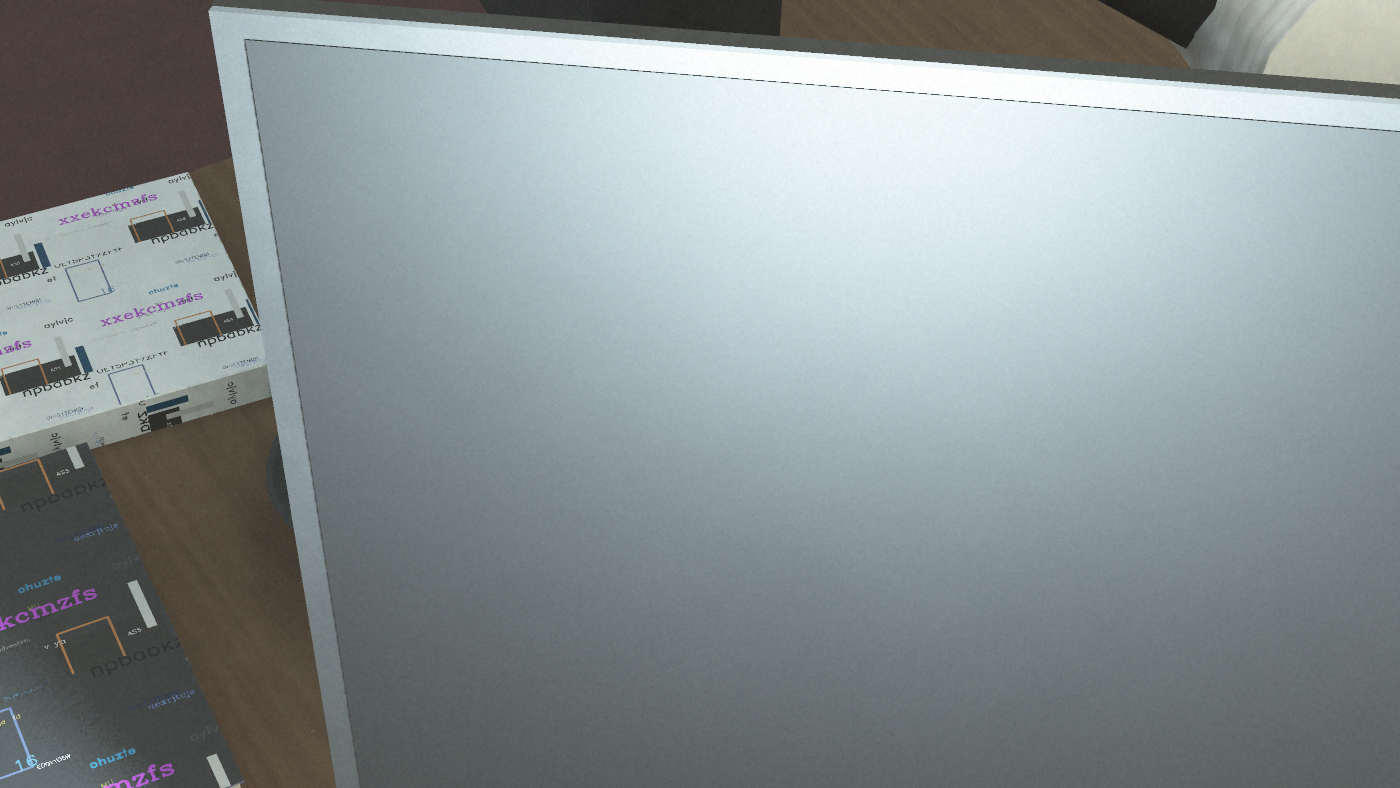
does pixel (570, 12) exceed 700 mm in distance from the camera Yes
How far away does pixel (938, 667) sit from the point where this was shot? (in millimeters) About 825 mm
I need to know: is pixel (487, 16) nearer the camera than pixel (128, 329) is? Yes
